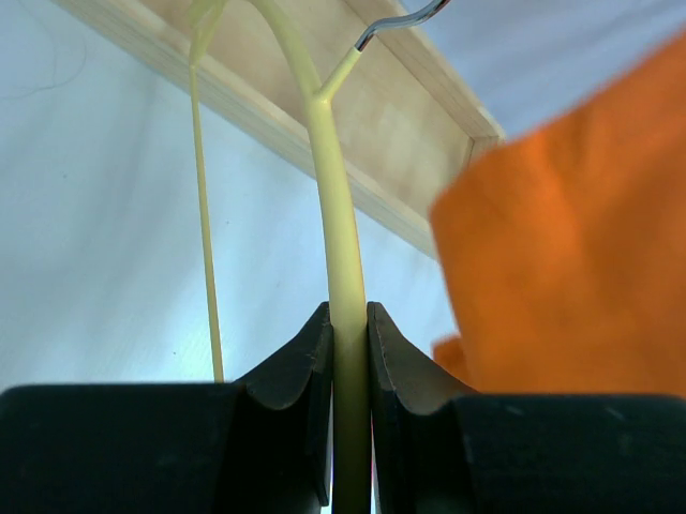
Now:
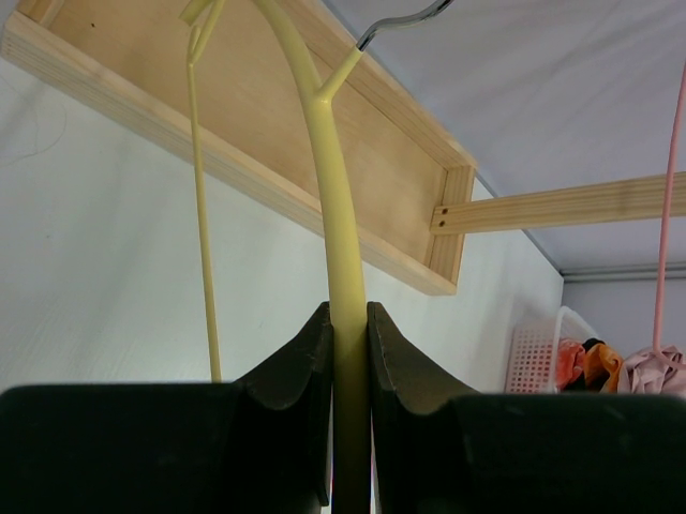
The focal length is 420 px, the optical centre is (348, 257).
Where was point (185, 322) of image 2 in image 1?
[200, 274]
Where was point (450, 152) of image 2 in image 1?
[479, 121]
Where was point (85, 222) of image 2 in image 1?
[102, 162]
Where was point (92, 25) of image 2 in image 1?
out of view
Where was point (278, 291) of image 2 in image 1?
[295, 250]
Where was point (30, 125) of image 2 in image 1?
[47, 54]
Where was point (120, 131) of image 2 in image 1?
[141, 68]
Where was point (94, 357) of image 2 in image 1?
[108, 302]
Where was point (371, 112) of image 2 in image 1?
[400, 72]
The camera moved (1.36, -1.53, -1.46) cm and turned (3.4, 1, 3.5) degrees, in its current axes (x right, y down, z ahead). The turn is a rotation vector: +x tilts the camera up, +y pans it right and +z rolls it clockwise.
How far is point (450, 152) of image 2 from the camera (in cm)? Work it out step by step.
Match in image 1: (479, 121)
Lens distortion: small
With the camera's turn undone = (479, 121) rotated by (-3.4, -1, -3.5) degrees = (461, 141)
Disparity in x = 461 - 450 = 11 px
Pixels from centre = 461 - 348 = 113 px
Depth = (focal length * move right - pixels from centre * move ahead) / disparity = (420 * 1.36 - 113 * (-1.46)) / 11 = (571.2 - (-164.98)) / 11 = 736.18 / 11 = 66.9 cm
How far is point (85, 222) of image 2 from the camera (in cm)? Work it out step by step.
Match in image 1: (102, 162)
Lens distortion: small
With the camera's turn undone = (102, 162) rotated by (-3.4, -1, -3.5) degrees = (90, 202)
Disparity in y = 202 - 222 = -20 px
Pixels from centre = 202 - 257 = -55 px
Depth = (focal length * move down - pixels from centre * move ahead) / disparity = (420 * (-1.53) - (-55) * (-1.46)) / (-20) = (-642.6 - 80.3) / (-20) = -722.9 / (-20) = 36.1 cm
